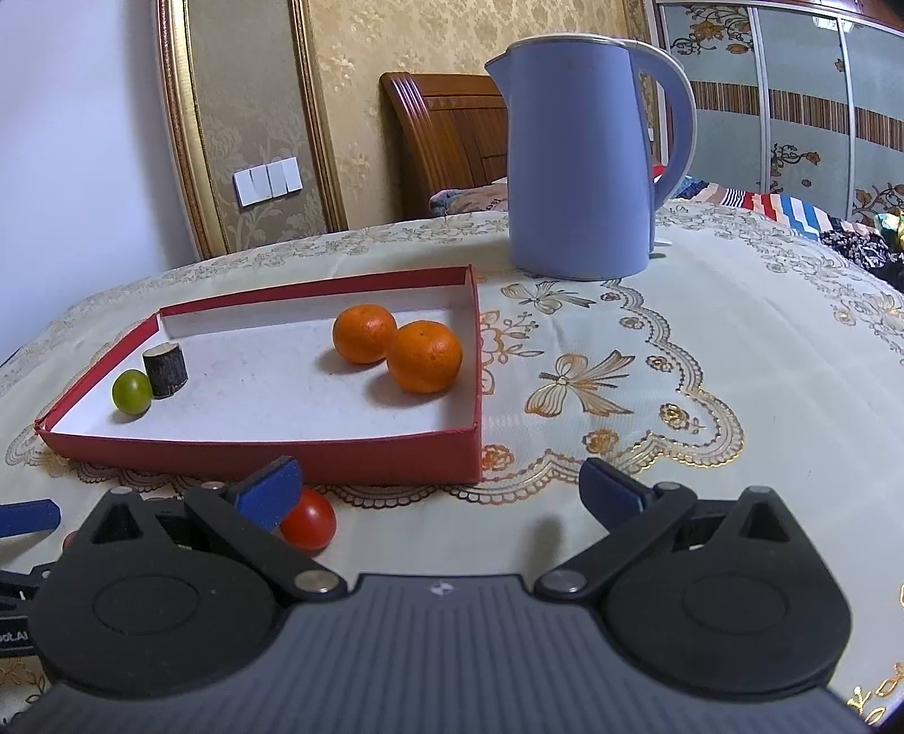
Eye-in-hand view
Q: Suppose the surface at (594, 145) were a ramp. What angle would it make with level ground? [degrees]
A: 83
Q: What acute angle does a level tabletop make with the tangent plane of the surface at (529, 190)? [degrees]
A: 83
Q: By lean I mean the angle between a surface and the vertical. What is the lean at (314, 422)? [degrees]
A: 89
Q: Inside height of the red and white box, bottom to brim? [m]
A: 0.032
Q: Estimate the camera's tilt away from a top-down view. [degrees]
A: 57
